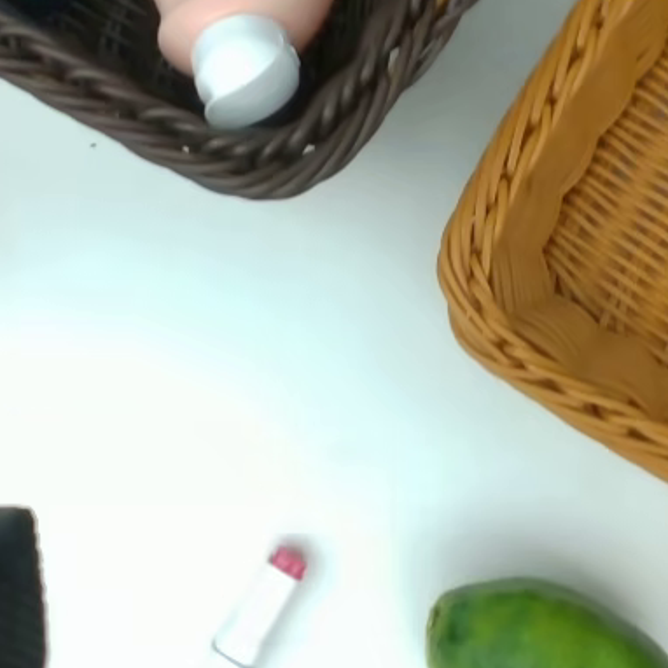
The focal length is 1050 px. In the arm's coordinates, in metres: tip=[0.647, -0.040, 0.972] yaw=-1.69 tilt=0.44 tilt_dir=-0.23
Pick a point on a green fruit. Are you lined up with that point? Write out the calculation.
Green fruit: pixel (553, 651)
Spot straight below the gripper: (329, 412)
Offset right in the image ~ 0.061 m
Offset up in the image ~ -0.063 m
Image right, in the arm's axes = (cos(yaw), sin(yaw)) = (cos(-1.69), sin(-1.69)) = (-0.119, -0.993)
Image up, in the arm's axes = (-sin(yaw), cos(yaw)) = (0.993, -0.119)
Move = offset right * image right + offset up * image up = 0.061 * (-0.119, -0.993) + (-0.063) * (0.993, -0.119) = (-0.070, -0.053) m
Target = tip + move = (0.647, -0.040) + (-0.070, -0.053) = (0.577, -0.093) m
Distance to move = sqrt((-0.070)**2 + (-0.053)**2) = 0.088 m
Lined up (within 0.02 m)? 0.088 >= 0.02, so no
